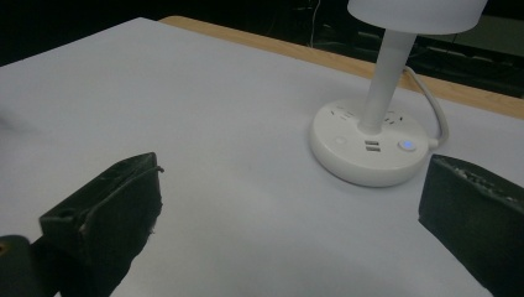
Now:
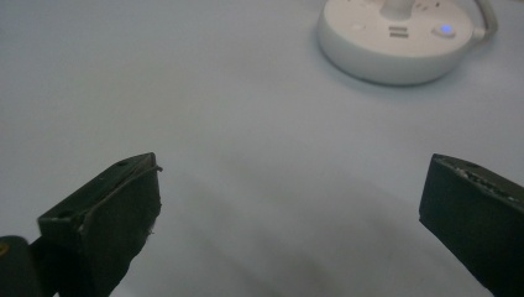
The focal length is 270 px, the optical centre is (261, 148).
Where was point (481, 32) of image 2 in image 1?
[435, 142]
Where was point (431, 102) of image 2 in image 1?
[402, 201]
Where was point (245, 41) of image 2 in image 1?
[249, 143]
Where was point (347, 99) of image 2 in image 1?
[336, 200]
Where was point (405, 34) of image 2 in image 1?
[378, 148]
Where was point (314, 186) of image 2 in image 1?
[313, 284]
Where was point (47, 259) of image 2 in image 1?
on the gripper
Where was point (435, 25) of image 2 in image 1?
[400, 139]
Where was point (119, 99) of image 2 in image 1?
hidden
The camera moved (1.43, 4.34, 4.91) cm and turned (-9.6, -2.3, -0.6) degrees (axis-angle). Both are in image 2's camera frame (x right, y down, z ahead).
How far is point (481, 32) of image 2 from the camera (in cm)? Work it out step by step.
In image 1: (435, 142)
Lens distortion: small
With the camera's turn undone = (435, 142) rotated by (9.6, 2.3, 0.6) degrees = (454, 97)
Shift in y = 97 - 32 = 65 px
Pixels from centre = 97 - 148 = -51 px
Depth = (focal length * move down - pixels from centre * move ahead) / shift = (270 * 4.34 - (-51) * 4.91) / 65 = (1171.8 - (-250.41)) / 65 = 1422.21 / 65 = 21.9 cm
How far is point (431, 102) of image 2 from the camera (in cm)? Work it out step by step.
In image 1: (402, 201)
Lens distortion: small
With the camera's turn undone = (402, 201) rotated by (9.6, 2.3, 0.6) degrees = (413, 157)
Shift in y = 157 - 102 = 55 px
Pixels from centre = 157 - 148 = 9 px
Depth = (focal length * move down - pixels from centre * move ahead) / shift = (270 * 4.34 - 9 * 4.91) / 55 = (1171.8 - 44.19) / 55 = 1127.61 / 55 = 20.5 cm
